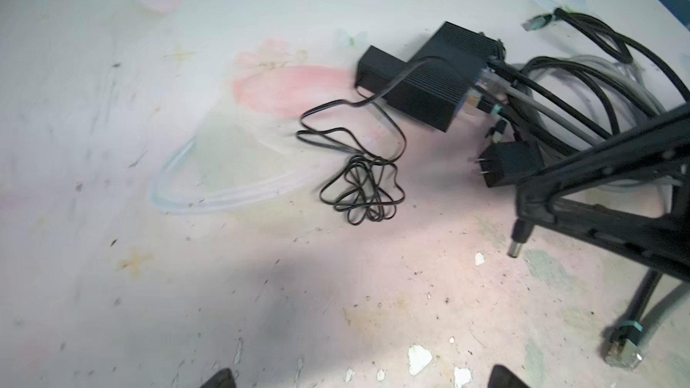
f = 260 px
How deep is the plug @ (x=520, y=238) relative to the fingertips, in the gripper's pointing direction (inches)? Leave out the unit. 2.1
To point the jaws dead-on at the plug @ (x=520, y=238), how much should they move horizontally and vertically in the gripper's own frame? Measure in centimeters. right 8.3, then up 2.5
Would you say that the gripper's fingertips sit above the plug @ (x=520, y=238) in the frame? no
